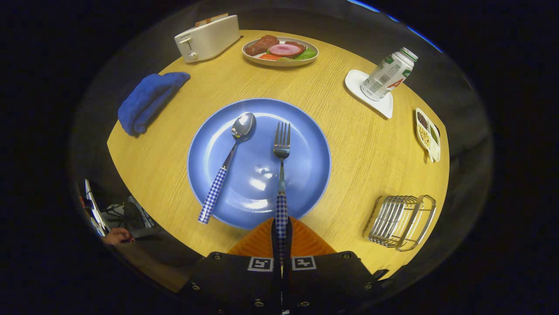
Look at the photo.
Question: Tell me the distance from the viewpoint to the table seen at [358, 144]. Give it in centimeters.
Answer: 23.7 cm

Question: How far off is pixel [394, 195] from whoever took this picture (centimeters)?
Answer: 22.0 cm

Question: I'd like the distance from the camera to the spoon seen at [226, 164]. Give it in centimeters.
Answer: 19.1 cm

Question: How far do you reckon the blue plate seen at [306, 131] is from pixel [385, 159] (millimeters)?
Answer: 175 mm

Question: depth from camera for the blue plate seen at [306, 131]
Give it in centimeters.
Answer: 22.0 cm

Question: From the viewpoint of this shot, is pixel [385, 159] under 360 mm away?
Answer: yep

